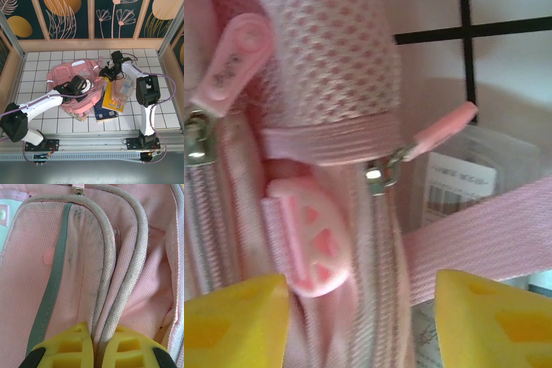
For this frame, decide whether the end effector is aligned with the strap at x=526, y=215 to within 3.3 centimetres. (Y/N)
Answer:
N
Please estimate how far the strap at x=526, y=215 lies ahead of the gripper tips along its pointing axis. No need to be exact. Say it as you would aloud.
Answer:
two centimetres
